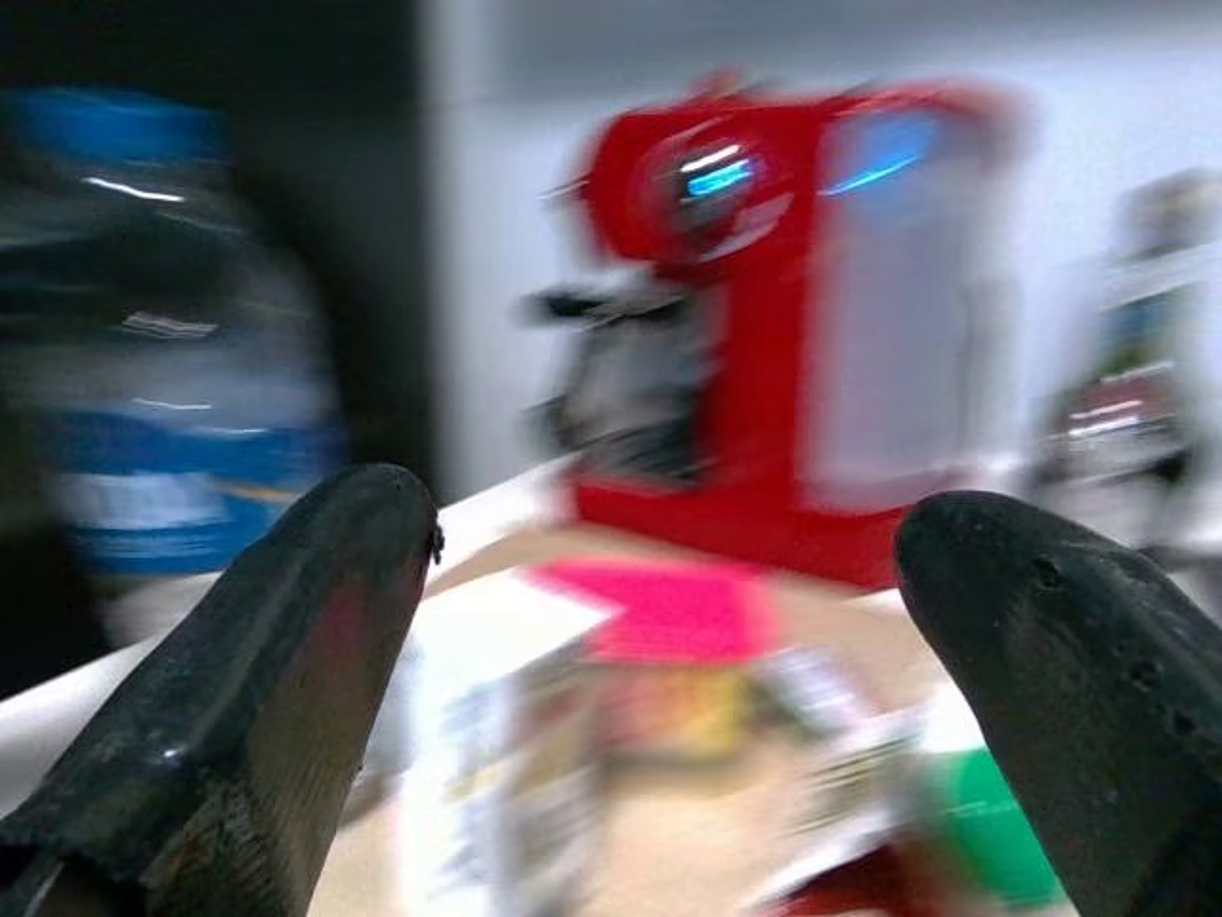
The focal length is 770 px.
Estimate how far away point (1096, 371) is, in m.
0.46
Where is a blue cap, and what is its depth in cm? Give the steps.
Location: (104, 125)
Opposite edges: (118, 160), (121, 91)
Size in the image = sqrt((121 - 118)**2 + (160 - 91)**2) = 69 px
Actual size ~ 1.6 cm
Distance from the camera = focal length * actual size / size in the image = 770 * 1.6 / 69 = 17.9 cm
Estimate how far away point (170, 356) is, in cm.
21.0
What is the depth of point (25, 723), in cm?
30.7
